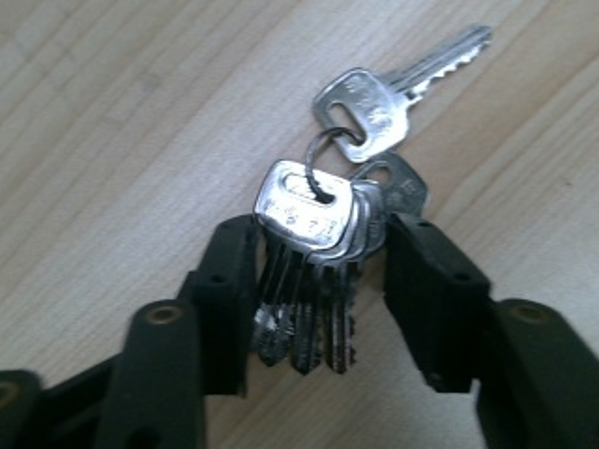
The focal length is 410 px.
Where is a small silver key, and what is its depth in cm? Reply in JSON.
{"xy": [375, 98], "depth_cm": 10.8}
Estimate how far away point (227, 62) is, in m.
0.111
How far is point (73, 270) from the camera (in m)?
0.113
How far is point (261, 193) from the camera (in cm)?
10.9
